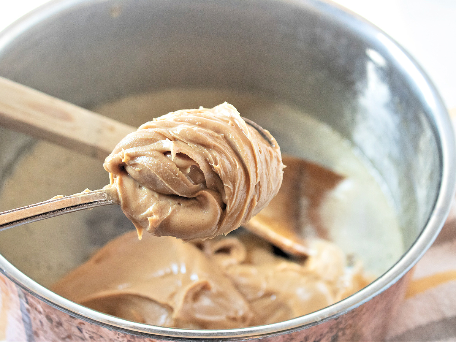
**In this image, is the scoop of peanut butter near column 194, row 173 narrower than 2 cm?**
Nope

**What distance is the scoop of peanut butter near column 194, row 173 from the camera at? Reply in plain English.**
The distance between the lens and the scoop of peanut butter near column 194, row 173 is 20.5 cm.

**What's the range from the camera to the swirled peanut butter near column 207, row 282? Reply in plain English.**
Along the camera's viewing axis, the swirled peanut butter near column 207, row 282 is 26.1 cm out.

